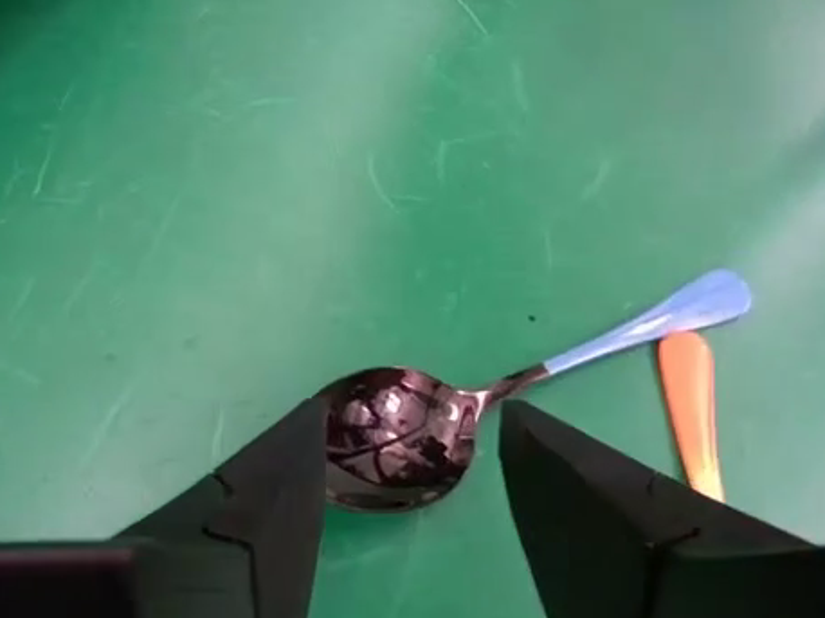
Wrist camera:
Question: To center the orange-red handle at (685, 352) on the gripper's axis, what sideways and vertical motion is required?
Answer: 10.5 centimeters to the right, 2.4 centimeters down.

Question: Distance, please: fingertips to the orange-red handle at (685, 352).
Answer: 14.3 centimeters.

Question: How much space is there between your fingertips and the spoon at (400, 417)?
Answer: 2.7 centimeters.

